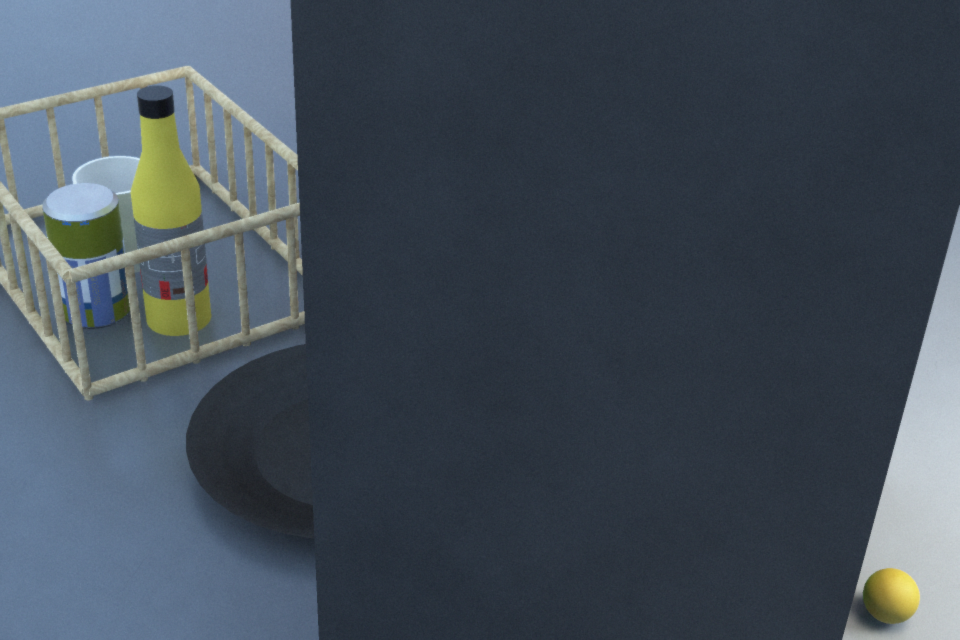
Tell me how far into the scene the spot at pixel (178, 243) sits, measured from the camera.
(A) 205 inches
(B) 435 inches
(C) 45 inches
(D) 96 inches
C
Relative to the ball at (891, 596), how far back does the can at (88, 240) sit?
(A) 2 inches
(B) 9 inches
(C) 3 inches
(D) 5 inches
B
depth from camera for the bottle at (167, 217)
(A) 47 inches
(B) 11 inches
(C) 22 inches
A
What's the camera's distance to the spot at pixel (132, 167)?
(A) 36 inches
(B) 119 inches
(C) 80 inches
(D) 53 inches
D
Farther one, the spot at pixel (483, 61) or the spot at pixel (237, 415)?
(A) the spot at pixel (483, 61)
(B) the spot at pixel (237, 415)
B
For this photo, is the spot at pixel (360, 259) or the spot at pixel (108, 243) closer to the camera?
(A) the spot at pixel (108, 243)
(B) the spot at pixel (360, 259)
B
